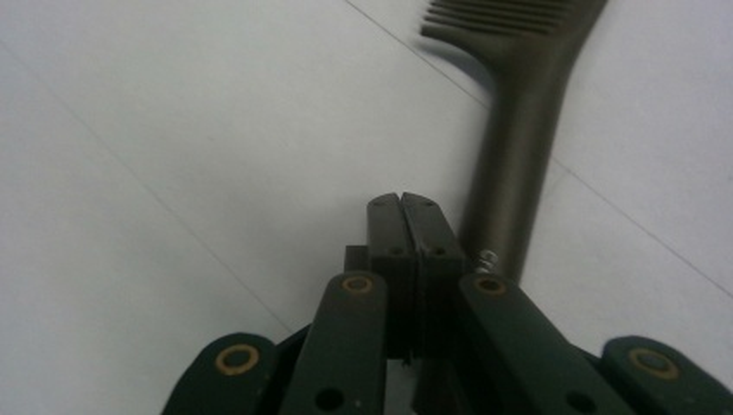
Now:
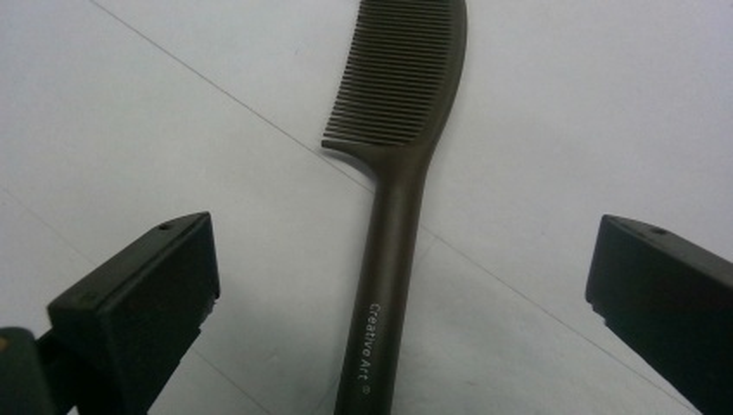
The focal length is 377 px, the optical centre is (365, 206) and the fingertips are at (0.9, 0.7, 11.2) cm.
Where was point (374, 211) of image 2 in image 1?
[489, 129]
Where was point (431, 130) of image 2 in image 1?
[582, 16]
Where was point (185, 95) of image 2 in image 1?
out of view
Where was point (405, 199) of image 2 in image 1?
[538, 110]
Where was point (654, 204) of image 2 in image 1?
out of view
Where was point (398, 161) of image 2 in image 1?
[530, 60]
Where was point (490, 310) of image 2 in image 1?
[634, 275]
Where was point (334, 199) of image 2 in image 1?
[431, 110]
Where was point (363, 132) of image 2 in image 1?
[481, 16]
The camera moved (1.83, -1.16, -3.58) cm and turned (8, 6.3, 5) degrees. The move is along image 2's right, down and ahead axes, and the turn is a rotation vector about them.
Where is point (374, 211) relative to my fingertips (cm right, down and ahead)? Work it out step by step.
In image 1: (489, 129)
Lens distortion: small
With the camera's turn undone = (489, 129) rotated by (-8, -6.3, -5) degrees = (438, 176)
Parallax in x = 438 - 374 = 64 px
Pixels from centre = 438 - 365 = 73 px
Depth = (focal length * move right - pixels from centre * move ahead) / parallax = (377 * 1.83 - 73 * (-3.58)) / 64 = (689.91 - (-261.34)) / 64 = 951.25 / 64 = 14.9 cm
Right of the camera = (x - centre x) * depth / focal length = (374 - 365) * 14.9 / 377 = 0.4 cm
Down from the camera = (y - centre y) * depth / focal length = (211 - 206) * 14.9 / 377 = 0.2 cm
Offset = (right, down, depth) - fingertips = (0.4, 0.2, 14.9) - (0.9, 0.7, 11.2) = (-0.5, -0.5, 3.7) cm
Would closing now pinch that exact spot? no
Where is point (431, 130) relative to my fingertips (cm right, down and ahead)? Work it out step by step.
In image 1: (582, 16)
Lens distortion: small
With the camera's turn undone = (582, 16) rotated by (-8, -6.3, -5) degrees = (506, 71)
Parallax in x = 506 - 431 = 75 px
Pixels from centre = 506 - 365 = 141 px
Depth = (focal length * move right - pixels from centre * move ahead) / parallax = (377 * 1.83 - 141 * (-3.58)) / 75 = (689.91 - (-504.78)) / 75 = 1194.69 / 75 = 15.9 cm
Right of the camera = (x - centre x) * depth / focal length = (431 - 365) * 15.9 / 377 = 2.8 cm
Down from the camera = (y - centre y) * depth / focal length = (130 - 206) * 15.9 / 377 = -3.2 cm
Offset = (right, down, depth) - fingertips = (2.8, -3.2, 15.9) - (0.9, 0.7, 11.2) = (1.9, -3.9, 4.7) cm
Would closing now pinch that exact spot? no
